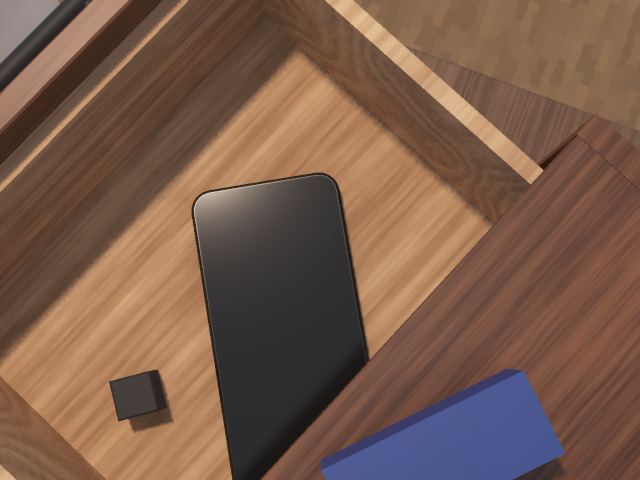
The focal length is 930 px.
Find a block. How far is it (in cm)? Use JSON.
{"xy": [138, 395], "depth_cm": 44.3}
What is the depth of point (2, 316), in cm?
47.0
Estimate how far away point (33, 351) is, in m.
0.47
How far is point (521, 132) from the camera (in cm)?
63.2
